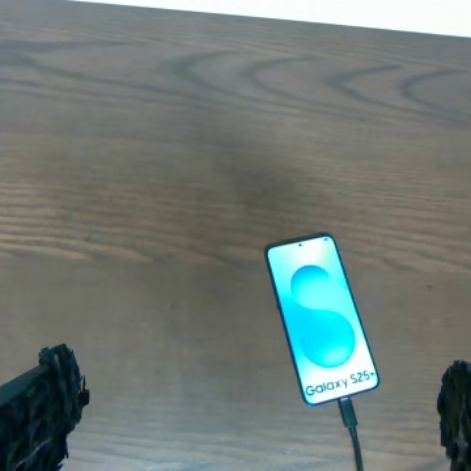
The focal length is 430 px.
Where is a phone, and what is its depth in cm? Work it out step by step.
Position in the image: (317, 306)
Endpoints: (299, 238), (343, 397)
Size in pixels = sqrt((343 - 299)^2 + (397 - 238)^2) = 165 px
Physical size ≈ 16.0 cm
Depth = focal length * physical size / size in pixels = 430 * 16.0 / 165 = 41.7 cm
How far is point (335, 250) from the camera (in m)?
0.445
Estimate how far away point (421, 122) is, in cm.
53.5
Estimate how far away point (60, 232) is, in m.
0.432
